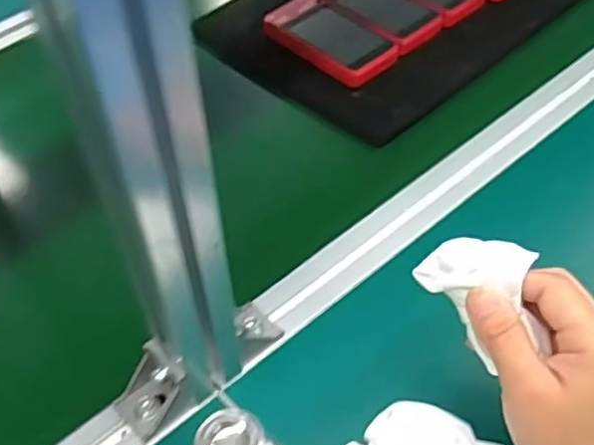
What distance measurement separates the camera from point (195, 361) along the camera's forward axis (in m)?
0.37

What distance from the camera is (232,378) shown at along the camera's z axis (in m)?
0.41

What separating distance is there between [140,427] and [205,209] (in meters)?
0.16

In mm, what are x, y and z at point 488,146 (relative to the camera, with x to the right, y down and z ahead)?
(152, -55, 551)

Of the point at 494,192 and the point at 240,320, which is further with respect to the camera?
the point at 494,192

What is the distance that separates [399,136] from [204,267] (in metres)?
0.29

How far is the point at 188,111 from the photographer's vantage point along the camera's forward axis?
26.2cm

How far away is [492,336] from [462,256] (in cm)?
4.5

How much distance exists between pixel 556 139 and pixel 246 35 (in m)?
0.29

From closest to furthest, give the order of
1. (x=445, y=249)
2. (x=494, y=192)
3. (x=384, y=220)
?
(x=445, y=249)
(x=384, y=220)
(x=494, y=192)

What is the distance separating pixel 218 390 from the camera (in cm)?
40.2

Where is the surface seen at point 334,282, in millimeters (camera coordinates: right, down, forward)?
(25, 45, 461)

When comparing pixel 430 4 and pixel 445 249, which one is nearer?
pixel 445 249

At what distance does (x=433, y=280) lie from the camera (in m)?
0.35

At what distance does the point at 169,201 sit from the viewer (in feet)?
0.93

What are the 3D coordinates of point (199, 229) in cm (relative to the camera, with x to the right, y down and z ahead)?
(-4.6, 0.5, 30.5)

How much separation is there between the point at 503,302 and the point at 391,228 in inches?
6.62

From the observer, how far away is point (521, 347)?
319mm

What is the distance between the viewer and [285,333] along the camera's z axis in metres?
0.43

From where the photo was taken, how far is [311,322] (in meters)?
0.44

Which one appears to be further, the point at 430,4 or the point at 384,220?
the point at 430,4

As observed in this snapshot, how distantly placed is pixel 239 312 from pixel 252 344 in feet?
0.10

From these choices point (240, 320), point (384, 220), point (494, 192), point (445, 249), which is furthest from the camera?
point (494, 192)
